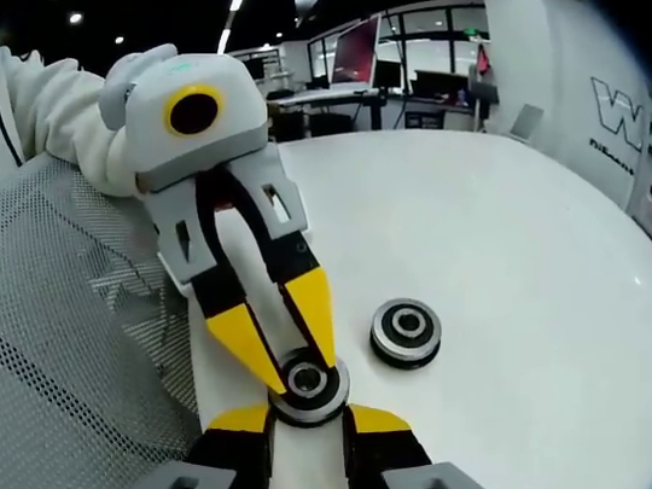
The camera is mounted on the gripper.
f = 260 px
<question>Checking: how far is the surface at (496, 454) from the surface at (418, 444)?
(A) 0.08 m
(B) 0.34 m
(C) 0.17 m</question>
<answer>(A)</answer>
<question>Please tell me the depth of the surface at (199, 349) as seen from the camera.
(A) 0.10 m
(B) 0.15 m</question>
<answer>(B)</answer>
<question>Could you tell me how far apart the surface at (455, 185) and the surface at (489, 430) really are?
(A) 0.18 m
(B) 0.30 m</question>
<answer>(B)</answer>
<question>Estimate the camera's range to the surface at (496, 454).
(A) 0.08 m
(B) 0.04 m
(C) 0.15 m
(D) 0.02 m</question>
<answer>(A)</answer>
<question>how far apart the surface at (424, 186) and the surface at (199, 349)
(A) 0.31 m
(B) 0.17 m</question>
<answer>(A)</answer>
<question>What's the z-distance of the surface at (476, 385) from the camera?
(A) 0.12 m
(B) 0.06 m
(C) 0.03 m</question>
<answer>(A)</answer>
